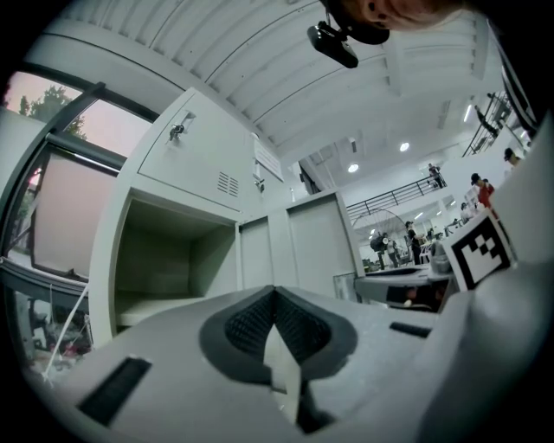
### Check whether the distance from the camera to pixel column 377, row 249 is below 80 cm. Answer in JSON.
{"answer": false}

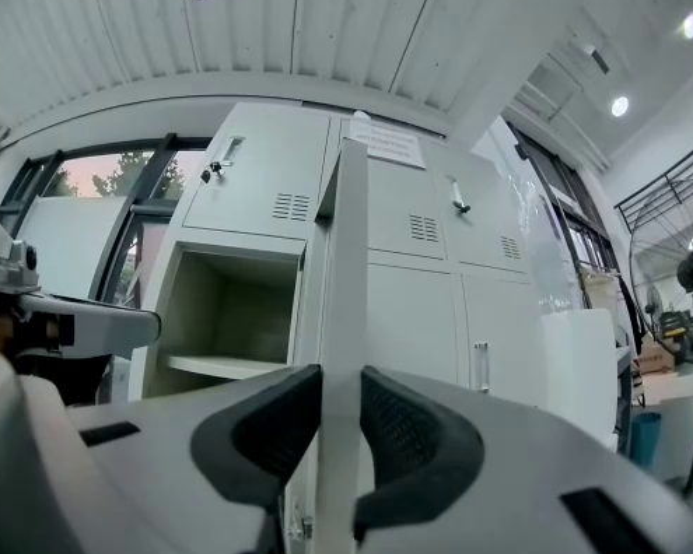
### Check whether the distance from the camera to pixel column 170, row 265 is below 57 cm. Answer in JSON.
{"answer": true}

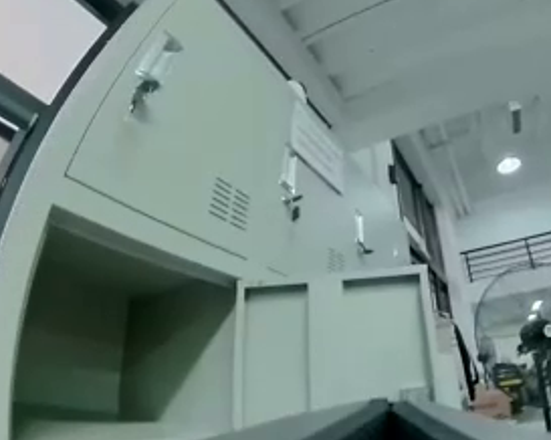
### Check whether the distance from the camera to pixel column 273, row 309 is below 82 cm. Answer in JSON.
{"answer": true}

